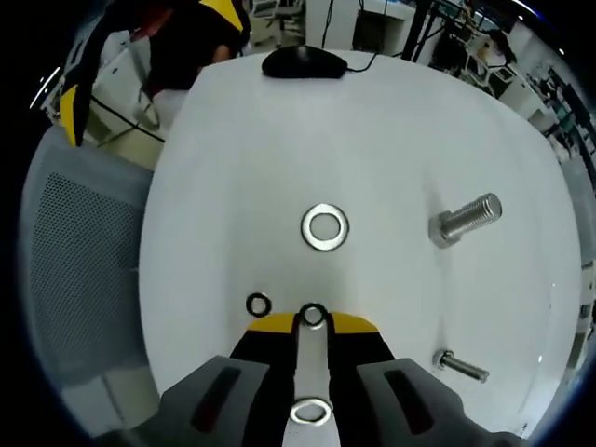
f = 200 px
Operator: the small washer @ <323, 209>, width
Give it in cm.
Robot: around 3.4 cm
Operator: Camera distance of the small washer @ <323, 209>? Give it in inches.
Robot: around 5.8 in
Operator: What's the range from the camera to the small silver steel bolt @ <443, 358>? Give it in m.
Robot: around 0.104 m
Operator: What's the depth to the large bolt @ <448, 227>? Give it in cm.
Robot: around 12.2 cm
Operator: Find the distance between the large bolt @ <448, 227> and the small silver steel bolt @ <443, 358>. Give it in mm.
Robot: around 109 mm
